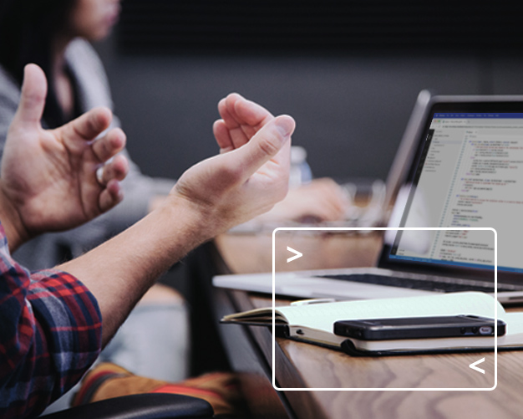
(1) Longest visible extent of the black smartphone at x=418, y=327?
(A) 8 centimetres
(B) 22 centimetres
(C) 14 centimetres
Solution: C
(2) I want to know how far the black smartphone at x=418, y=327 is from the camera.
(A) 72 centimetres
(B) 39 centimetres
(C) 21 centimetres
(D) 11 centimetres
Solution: A
